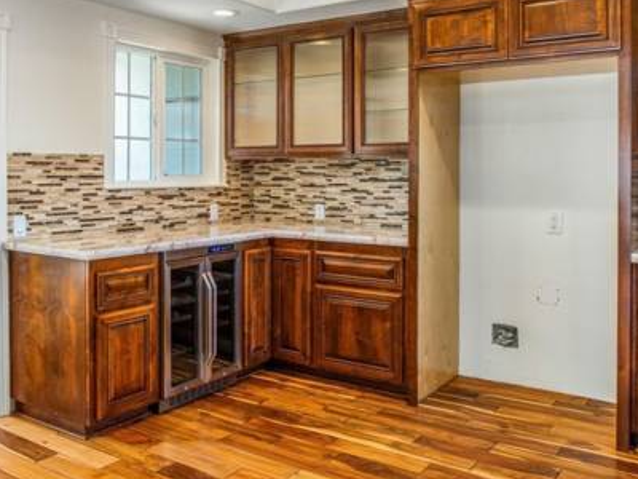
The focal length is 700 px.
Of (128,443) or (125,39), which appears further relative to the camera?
(125,39)

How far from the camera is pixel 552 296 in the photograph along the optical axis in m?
4.18

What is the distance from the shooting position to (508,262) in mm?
4302

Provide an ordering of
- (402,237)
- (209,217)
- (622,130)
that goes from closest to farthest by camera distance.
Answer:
(622,130), (402,237), (209,217)

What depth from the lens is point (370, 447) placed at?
3338mm

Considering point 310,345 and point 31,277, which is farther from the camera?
point 310,345

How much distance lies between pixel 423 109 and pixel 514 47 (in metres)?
0.60

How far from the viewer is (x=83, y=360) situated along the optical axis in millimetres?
3282

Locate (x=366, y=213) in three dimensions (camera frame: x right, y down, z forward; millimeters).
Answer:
(312, -185, 4768)

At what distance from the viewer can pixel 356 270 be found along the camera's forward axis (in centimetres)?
414

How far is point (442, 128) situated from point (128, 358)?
7.17 feet

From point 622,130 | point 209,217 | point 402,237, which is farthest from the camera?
point 209,217

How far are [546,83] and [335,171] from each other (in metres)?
1.50

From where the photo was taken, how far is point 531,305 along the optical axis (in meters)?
4.25

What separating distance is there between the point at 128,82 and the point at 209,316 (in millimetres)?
1587

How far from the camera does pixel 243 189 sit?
17.1 feet

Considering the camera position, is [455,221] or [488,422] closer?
[488,422]

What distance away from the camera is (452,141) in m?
4.27

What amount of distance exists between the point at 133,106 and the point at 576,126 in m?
2.66

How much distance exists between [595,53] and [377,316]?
5.92ft

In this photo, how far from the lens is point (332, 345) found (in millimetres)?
4261

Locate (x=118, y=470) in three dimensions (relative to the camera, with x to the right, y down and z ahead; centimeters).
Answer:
(-86, 98, 301)

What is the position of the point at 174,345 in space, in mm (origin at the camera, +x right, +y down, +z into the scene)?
(-789, 571, 3804)
